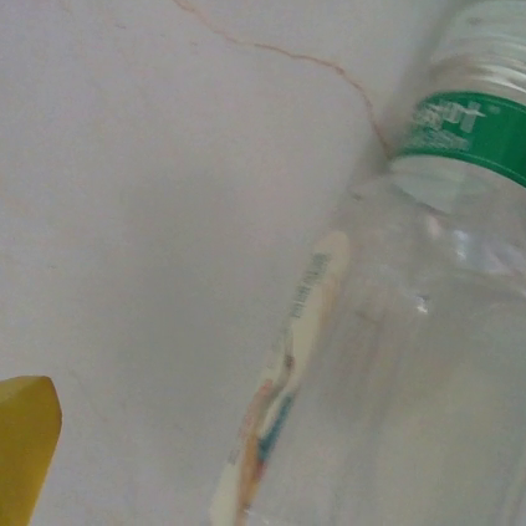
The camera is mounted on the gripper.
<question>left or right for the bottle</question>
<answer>Easy: right.</answer>
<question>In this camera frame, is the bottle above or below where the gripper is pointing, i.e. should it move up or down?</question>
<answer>Down, toward the bottle.</answer>
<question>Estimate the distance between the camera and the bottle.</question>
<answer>Its depth is about 0.105 metres.</answer>
